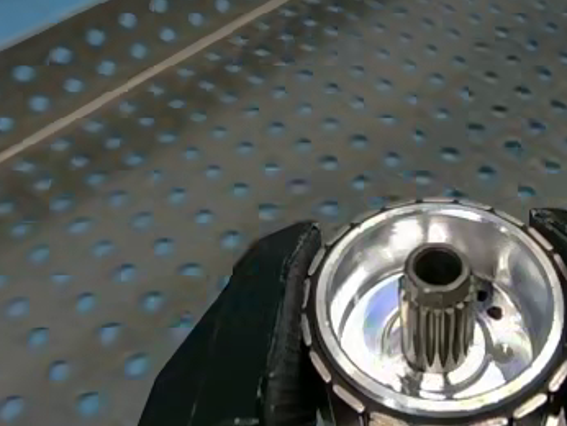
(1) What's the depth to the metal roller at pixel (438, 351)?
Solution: 3.1 inches
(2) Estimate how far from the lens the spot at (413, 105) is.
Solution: 10.1 inches
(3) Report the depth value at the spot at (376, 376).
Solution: 3.2 inches
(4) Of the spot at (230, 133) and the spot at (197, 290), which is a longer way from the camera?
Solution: the spot at (230, 133)
